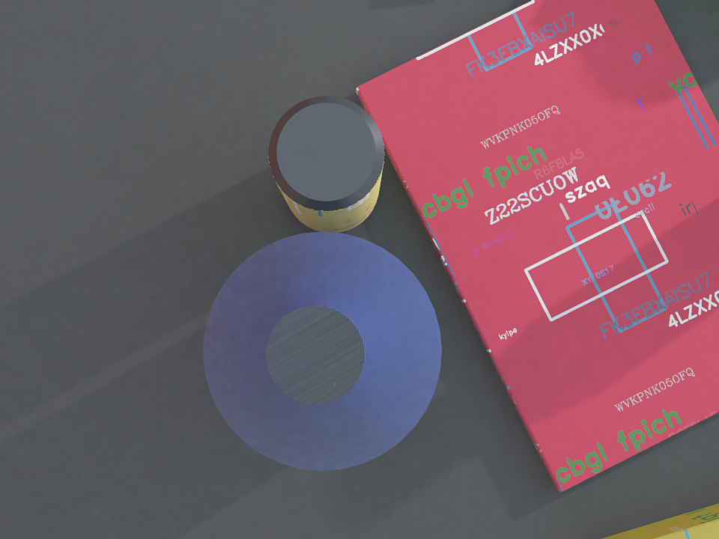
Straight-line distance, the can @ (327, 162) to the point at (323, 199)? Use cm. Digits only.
1.7
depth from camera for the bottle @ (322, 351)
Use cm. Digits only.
36.6
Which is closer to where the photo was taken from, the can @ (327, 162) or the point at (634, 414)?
can @ (327, 162)
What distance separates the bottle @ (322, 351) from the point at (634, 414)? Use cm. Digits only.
34.2
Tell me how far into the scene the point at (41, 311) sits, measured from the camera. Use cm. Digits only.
67.7
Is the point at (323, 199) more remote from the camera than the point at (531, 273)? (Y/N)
N
